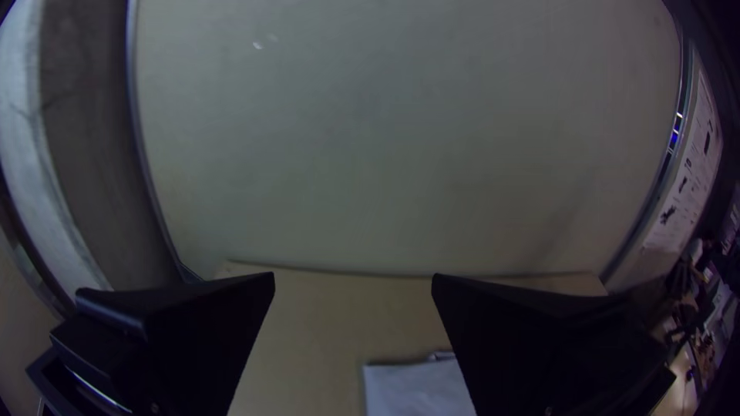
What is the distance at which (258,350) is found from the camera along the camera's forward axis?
1.376 feet

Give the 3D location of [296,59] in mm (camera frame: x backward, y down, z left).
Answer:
(-380, -249, 93)

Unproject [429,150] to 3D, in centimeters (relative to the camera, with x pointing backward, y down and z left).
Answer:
(-46.9, -11.2, -14.0)

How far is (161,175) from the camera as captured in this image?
478 millimetres

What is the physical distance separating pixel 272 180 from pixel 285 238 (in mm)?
140

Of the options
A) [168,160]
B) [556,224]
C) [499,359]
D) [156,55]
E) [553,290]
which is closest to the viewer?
[499,359]

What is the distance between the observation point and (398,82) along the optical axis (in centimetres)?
40.5

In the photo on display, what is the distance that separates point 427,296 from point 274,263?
1.215 ft

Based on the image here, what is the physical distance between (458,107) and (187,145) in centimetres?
52.1

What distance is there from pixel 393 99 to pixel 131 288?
698 millimetres

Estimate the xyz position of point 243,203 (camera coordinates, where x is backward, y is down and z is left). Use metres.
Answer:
(-0.524, -0.015, 0.227)

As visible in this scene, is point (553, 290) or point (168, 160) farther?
point (553, 290)

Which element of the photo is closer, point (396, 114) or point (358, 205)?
point (396, 114)

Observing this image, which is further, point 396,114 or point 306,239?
point 306,239

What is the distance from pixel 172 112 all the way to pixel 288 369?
532mm

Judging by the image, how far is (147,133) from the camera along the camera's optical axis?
425 millimetres

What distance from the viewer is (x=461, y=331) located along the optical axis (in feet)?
0.259

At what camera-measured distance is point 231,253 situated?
59.6cm

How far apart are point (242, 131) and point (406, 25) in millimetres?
340

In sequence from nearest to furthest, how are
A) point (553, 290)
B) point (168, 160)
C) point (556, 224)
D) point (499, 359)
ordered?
point (499, 359)
point (168, 160)
point (556, 224)
point (553, 290)

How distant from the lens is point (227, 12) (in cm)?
31.9

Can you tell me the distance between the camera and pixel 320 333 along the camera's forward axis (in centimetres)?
47.2

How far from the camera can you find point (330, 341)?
0.461 m
